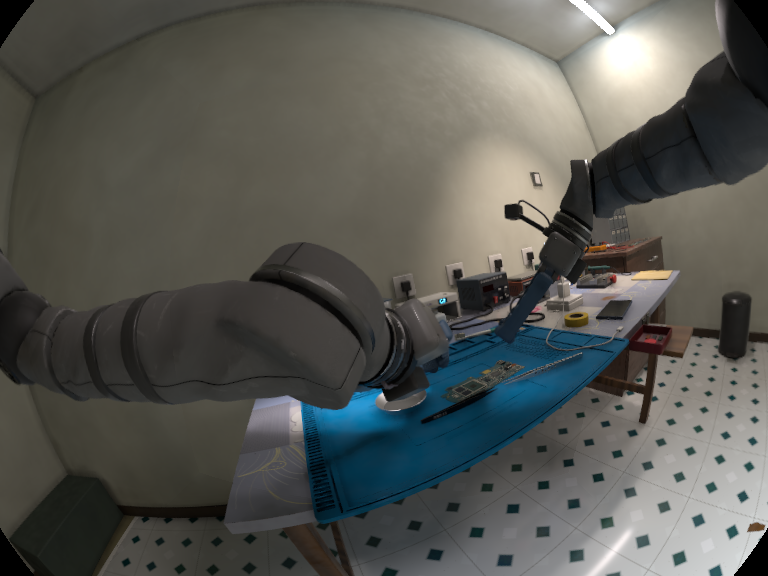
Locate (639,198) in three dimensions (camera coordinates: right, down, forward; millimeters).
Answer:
(268, -94, 186)

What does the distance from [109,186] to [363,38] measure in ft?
4.50

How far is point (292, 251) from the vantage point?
0.14 metres

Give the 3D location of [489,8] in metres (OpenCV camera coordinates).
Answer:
(0.698, -1.849, 1.020)

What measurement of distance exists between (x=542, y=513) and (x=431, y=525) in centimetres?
39.8

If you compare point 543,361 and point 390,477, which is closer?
point 390,477

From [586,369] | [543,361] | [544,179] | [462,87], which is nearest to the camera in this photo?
[586,369]

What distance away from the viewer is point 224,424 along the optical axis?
0.82 metres

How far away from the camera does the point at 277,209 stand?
35.22 inches

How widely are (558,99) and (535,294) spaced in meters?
2.20

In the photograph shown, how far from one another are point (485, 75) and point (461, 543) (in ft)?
7.35

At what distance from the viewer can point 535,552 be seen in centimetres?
45.3

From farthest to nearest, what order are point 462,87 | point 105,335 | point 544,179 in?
point 544,179 → point 462,87 → point 105,335

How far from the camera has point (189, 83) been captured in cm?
73.7

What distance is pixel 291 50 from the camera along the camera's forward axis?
0.88m

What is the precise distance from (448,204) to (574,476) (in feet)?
4.10

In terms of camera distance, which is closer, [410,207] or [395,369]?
[395,369]

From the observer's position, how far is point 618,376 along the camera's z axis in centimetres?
101.8

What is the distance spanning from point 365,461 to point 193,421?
927mm

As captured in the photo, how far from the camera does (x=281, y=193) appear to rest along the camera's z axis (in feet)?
2.94

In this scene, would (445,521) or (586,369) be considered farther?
(445,521)

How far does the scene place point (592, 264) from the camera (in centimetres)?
111.7

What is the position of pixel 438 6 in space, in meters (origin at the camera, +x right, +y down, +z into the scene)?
(0.344, -1.775, 1.036)
